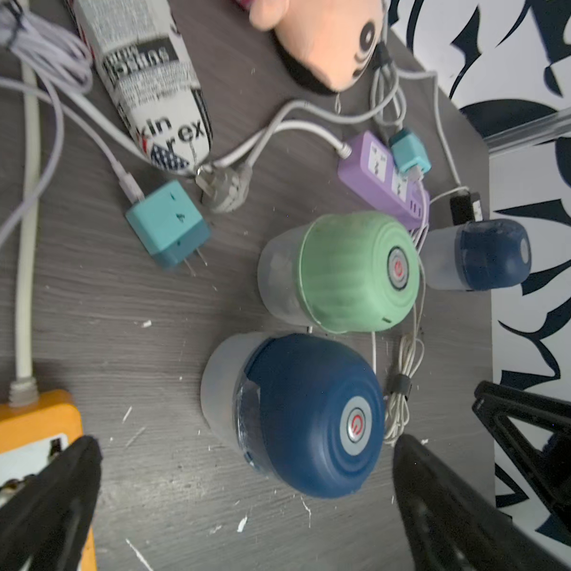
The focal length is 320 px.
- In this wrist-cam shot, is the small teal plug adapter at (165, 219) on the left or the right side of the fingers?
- From what I can see, left.
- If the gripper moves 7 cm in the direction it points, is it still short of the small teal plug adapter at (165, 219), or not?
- Yes
